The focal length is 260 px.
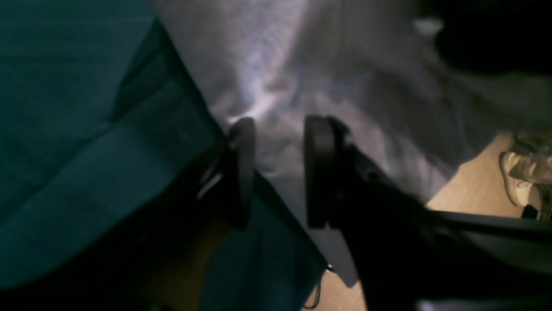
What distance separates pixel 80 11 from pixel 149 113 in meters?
0.069

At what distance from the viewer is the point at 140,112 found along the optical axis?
168 mm

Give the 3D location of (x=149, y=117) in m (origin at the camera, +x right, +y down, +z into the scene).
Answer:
(-0.080, -0.024, 0.169)

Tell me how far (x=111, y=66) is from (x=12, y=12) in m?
0.053

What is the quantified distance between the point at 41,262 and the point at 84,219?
30 mm

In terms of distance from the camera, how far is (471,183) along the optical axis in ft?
4.441

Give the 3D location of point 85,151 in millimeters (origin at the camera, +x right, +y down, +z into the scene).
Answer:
(-111, -2, 157)

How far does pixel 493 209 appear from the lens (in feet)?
4.556

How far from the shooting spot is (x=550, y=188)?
1.476m

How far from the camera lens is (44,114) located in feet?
0.496

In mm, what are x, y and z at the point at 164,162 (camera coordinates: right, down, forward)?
(-70, 4, 169)

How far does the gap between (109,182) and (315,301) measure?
1.037m

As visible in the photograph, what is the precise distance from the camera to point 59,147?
0.153 m

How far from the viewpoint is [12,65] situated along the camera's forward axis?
0.480 feet

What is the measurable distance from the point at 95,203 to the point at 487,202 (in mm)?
1784

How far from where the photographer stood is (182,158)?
0.561ft

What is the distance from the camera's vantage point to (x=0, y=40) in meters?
0.144

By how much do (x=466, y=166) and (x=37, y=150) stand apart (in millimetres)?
1672
